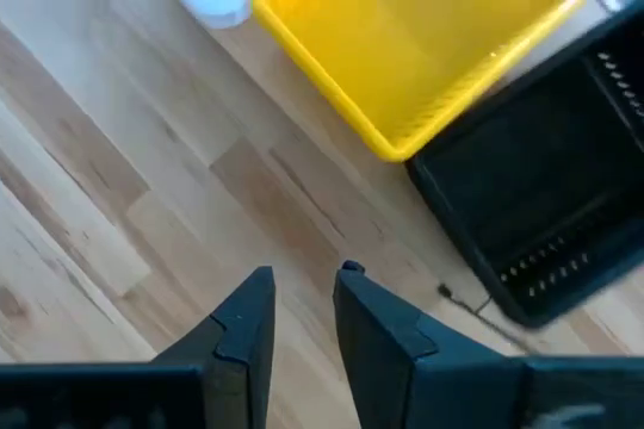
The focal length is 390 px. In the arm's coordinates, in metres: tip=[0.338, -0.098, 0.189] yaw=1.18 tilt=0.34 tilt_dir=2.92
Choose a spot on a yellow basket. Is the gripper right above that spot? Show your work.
Yellow basket: pixel (416, 60)
Going straight down, the gripper lands at: (297, 232)
Error right in the image ≈ 0.091 m
Error up in the image ≈ 0.135 m
Image right, in the arm's axes = (cos(yaw), sin(yaw)) = (cos(1.18), sin(1.18)) = (0.381, 0.925)
Image up, in the arm's axes = (-sin(yaw), cos(yaw)) = (-0.925, 0.381)
Move = error right × image right + error up × image up = 0.091 × (0.381, 0.925) + 0.135 × (-0.925, 0.381) = (-0.090, 0.136) m
New position = tip + move = (0.338, -0.098) + (-0.090, 0.136) = (0.248, 0.038) m
Length of the move = √((-0.090)² + 0.136²) = 0.163 m
Lined up (within 0.02 m)? 0.163 ≥ 0.02, so no
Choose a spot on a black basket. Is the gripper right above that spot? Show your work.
Black basket: pixel (549, 204)
Going straight down, the gripper lands at: (297, 232)
Error right in the image ≈ 0.199 m
Error up in the image ≈ 0.024 m
Image right, in the arm's axes = (cos(yaw), sin(yaw)) = (cos(1.18), sin(1.18)) = (0.381, 0.925)
Image up, in the arm's axes = (-sin(yaw), cos(yaw)) = (-0.925, 0.381)
Move = error right × image right + error up × image up = 0.199 × (0.381, 0.925) + 0.024 × (-0.925, 0.381) = (0.054, 0.193) m
New position = tip + move = (0.338, -0.098) + (0.054, 0.193) = (0.392, 0.095) m
Length of the move = √(0.054² + 0.193²) = 0.200 m
Lined up (within 0.02 m)? 0.200 ≥ 0.02, so no
